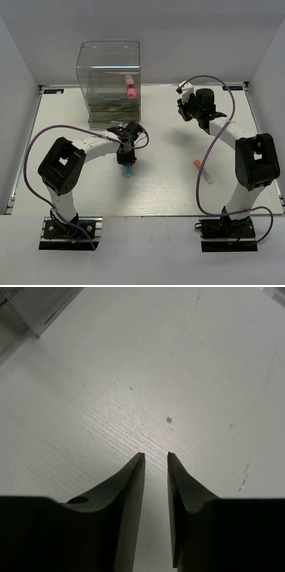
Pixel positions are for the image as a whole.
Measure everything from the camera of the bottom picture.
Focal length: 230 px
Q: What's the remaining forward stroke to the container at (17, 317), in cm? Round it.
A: Close to 16 cm.
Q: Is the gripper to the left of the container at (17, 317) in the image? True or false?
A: False.
